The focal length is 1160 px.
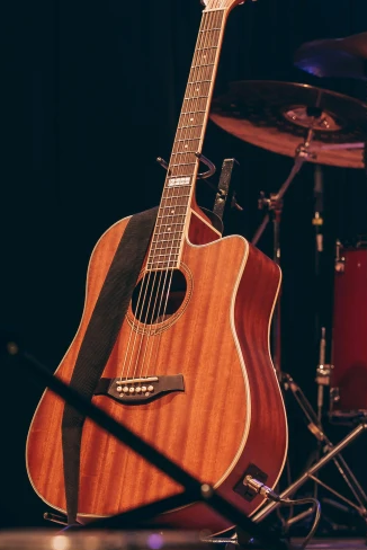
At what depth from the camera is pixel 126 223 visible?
10.4 ft

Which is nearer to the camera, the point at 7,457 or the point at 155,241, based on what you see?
the point at 155,241

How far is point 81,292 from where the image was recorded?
4076 mm

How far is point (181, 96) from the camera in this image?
4214mm

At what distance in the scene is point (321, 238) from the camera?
167 inches

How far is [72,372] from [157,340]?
23 centimetres

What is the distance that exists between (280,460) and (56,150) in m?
1.62

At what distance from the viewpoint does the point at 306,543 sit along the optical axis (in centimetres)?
326

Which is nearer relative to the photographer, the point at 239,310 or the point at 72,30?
the point at 239,310

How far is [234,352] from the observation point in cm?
280

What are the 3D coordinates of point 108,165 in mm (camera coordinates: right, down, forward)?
(-267, -391, 4121)

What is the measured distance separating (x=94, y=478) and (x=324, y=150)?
61.8 inches

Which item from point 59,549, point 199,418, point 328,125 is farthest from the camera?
point 328,125

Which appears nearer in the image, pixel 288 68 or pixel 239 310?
pixel 239 310

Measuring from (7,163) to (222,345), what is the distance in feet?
4.78

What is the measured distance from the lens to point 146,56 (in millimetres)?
4183

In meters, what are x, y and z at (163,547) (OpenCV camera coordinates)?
(-0.02, 0.29, 1.26)

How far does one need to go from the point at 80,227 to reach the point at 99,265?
94 centimetres

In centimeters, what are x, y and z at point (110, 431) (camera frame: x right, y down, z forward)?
(-10, 21, 153)

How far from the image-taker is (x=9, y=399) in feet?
12.9

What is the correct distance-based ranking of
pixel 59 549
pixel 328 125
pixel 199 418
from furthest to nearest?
1. pixel 328 125
2. pixel 199 418
3. pixel 59 549

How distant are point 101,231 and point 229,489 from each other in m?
1.58

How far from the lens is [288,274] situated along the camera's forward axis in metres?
4.34
